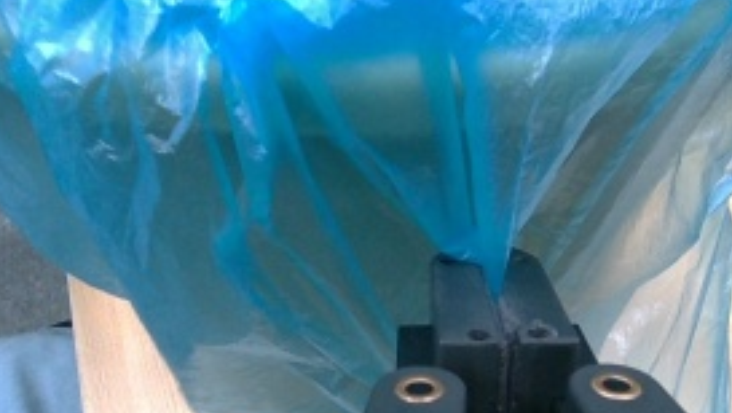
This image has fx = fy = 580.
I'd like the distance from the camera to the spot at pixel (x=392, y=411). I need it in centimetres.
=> It's 6.3 cm away.
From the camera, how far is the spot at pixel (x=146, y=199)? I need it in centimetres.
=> The spot at pixel (x=146, y=199) sits about 12.1 cm away.
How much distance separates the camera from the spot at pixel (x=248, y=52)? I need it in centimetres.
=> It's roughly 9.6 cm from the lens.
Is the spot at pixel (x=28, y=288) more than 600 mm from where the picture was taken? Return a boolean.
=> true
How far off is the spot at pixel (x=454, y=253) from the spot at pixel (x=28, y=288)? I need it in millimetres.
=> They're about 1431 mm apart.
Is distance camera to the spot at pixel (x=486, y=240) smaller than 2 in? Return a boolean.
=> false
